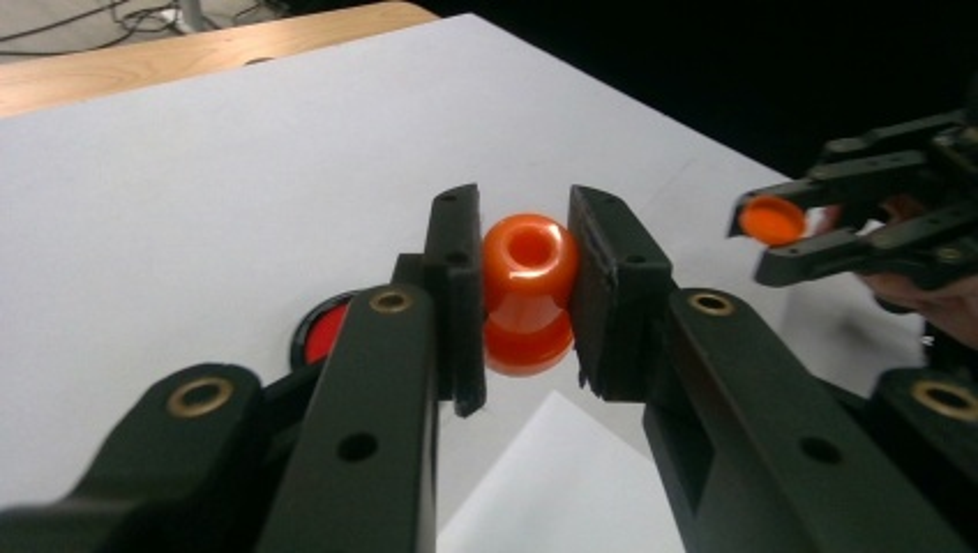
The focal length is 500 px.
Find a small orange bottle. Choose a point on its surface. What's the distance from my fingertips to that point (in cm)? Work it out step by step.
Where the fingertips would meet: pixel (511, 255), depth ~ 10.8 cm
Small orange bottle: pixel (527, 245), depth ~ 9.7 cm
Ahead = object depth - fingertip depth = 9.7 - 10.8 = -1.1 cm
Right of the fingertips ~ 0.3 cm
Down from the fingertips ~ -0.1 cm
Straight-line distance = sqrt(ahead**2 + right**2 + down**2) = sqrt((-1.1)**2 + 0.3**2 + (-0.1)**2) = 1.1 cm
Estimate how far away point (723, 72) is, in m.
0.540
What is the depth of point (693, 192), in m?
0.401
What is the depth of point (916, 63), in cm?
47.2
